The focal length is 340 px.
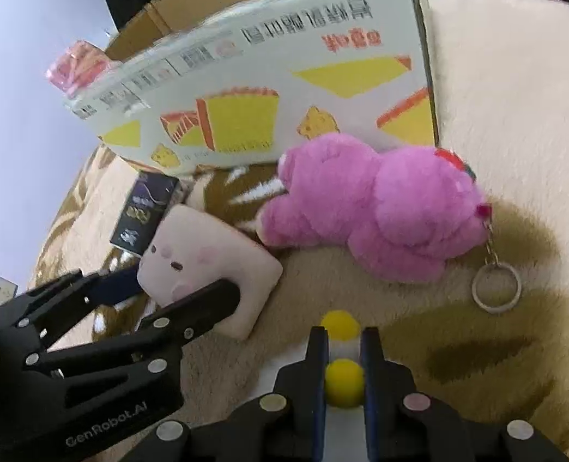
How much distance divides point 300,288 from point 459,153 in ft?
0.390

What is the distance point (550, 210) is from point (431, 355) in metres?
0.098

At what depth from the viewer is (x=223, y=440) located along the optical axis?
0.202 ft

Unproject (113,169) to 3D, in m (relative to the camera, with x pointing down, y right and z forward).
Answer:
(-0.071, -0.199, 0.349)

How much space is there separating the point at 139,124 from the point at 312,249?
0.146 metres

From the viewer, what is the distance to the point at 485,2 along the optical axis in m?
0.233

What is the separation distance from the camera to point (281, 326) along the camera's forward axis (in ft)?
0.576

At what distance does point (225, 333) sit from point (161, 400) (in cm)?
6.8

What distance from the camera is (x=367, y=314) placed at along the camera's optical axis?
15.7 cm

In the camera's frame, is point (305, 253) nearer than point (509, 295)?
No

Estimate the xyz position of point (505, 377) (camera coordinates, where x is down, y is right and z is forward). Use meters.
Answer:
(0.065, 0.095, 0.114)

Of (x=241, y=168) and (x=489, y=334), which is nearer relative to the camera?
(x=489, y=334)

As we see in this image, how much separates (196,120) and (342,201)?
0.110 meters

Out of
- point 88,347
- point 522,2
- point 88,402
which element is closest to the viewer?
point 88,402

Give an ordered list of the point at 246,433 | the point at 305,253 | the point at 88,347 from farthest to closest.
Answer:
the point at 305,253 > the point at 88,347 > the point at 246,433

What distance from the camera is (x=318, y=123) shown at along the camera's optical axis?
0.178 m

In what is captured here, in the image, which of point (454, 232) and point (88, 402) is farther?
point (454, 232)

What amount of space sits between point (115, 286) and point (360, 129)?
0.164 meters

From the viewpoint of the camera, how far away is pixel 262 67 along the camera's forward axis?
0.488 feet

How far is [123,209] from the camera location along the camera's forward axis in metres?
0.250

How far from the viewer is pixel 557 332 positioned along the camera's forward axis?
10.9 cm

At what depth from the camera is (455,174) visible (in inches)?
4.67

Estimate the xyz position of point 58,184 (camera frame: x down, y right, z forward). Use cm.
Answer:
(-17.6, -83.0, 101.6)
